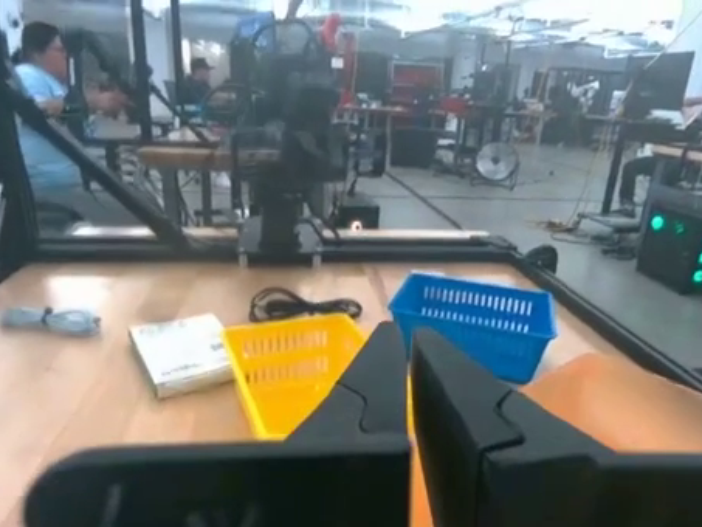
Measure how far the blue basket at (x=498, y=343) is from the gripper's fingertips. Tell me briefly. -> About 0.361 metres straight-line.
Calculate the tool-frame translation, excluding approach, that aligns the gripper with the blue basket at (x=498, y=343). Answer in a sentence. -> It's 0.106 metres to the right and 0.155 metres down in the gripper's frame.
